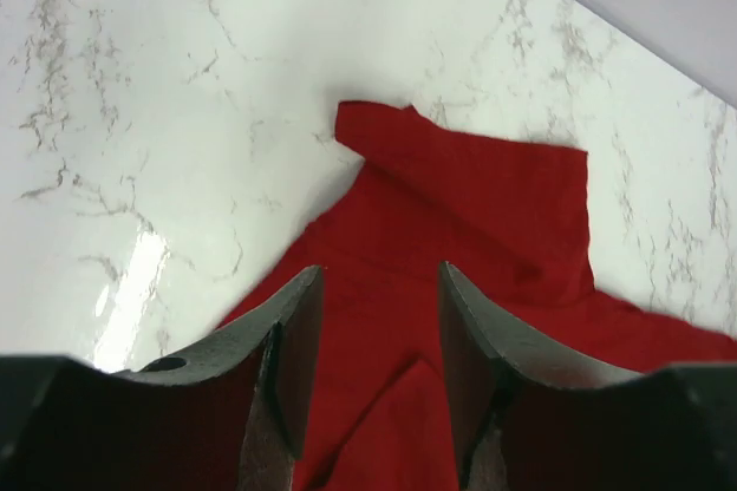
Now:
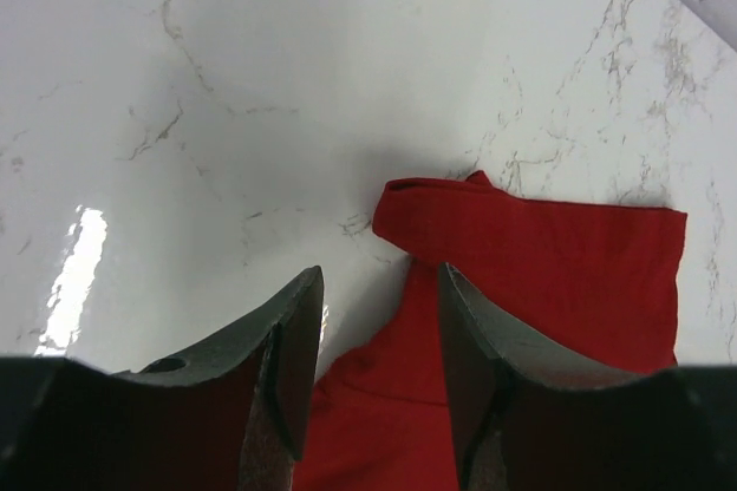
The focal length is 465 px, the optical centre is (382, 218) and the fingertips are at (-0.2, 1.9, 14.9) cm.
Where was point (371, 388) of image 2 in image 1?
[334, 245]
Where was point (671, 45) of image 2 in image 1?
[566, 29]
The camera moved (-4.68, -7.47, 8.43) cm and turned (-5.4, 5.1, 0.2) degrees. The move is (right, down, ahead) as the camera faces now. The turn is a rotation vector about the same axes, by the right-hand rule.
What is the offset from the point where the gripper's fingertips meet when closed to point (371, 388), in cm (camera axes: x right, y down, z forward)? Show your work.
Same point in image 1: (334, 245)
Lens distortion: small
Corrected for the turn = (334, 245) rotated by (5.4, -5.1, -0.2) degrees = (292, 201)
Shift in y = 201 - 388 = -187 px
Pixels from centre = 201 - 218 = -17 px
Depth = (focal length * move down - pixels from centre * move ahead) / shift = (465 * (-7.47) - (-17) * 8.43) / (-187) = (-3473.55 - (-143.31)) / (-187) = -3330.24 / (-187) = 17.8 cm
Right of the camera = (x - centre x) * depth / focal length = (371 - 382) * 17.8 / 465 = -0.4 cm
Down from the camera = (y - centre y) * depth / focal length = (388 - 218) * 17.8 / 465 = 6.5 cm
From the fingertips = (right, down, depth) - fingertips = (-0.4, 6.5, 17.8) - (-0.2, 1.9, 14.9) = (-0.2, 4.6, 2.9) cm
Between the fingers? no
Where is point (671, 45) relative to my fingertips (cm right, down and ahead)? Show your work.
Same point in image 1: (566, 29)
Lens distortion: small
Corrected for the turn = (566, 29) rotated by (5.4, -5.1, -0.2) degrees = (526, -18)
Shift in x = 526 - 671 = -145 px
Pixels from centre = 526 - 382 = 144 px
Depth = (focal length * move right - pixels from centre * move ahead) / shift = (465 * (-4.68) - 144 * 8.43) / (-145) = (-2176.2 - 1213.92) / (-145) = -3390.12 / (-145) = 23.4 cm
Right of the camera ≈ 14.8 cm
Down from the camera ≈ -8.9 cm
From the fingertips = (right, down, depth) - fingertips = (14.8, -8.9, 23.4) - (-0.2, 1.9, 14.9) = (15.0, -10.8, 8.5) cm
Between the fingers? no
